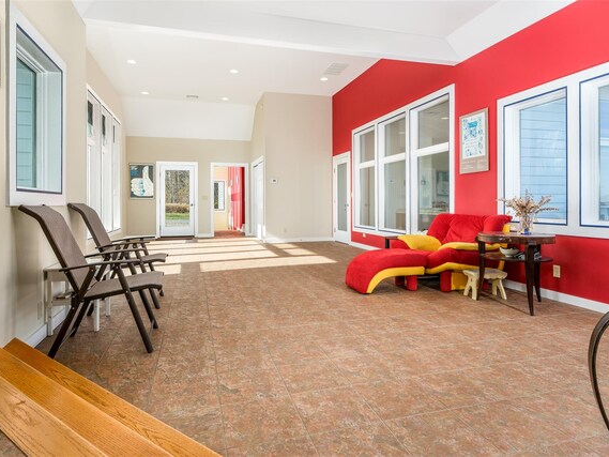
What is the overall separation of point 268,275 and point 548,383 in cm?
379

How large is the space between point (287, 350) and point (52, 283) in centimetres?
202

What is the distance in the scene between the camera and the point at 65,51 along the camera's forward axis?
11.5 ft

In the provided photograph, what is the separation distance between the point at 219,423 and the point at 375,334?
154cm

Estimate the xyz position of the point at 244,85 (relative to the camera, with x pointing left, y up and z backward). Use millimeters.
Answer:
(1397, 3340, -8833)

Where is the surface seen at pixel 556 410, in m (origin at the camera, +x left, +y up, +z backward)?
(-1.23, -0.89, -1.86)

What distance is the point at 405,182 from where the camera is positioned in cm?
681

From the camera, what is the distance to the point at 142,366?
2.36 m

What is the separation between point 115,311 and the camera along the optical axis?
361 cm

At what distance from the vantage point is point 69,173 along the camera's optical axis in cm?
356

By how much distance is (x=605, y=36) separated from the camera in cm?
345

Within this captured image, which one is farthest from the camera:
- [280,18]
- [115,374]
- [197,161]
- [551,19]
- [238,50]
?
[197,161]

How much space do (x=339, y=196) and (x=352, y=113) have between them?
2.11 meters

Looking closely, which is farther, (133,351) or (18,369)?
(133,351)

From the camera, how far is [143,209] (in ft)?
36.3

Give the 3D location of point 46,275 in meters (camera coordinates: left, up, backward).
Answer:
(1.98, -0.36, -2.90)

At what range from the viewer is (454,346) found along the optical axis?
2699 millimetres

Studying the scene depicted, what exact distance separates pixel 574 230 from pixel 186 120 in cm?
985

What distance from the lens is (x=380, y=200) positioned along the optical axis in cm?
770

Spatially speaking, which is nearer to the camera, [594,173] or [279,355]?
[279,355]

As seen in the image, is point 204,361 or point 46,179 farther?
point 46,179

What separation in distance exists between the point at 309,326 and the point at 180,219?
30.3 ft

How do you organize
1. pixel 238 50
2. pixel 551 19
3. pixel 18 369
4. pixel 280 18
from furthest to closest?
pixel 238 50, pixel 280 18, pixel 551 19, pixel 18 369
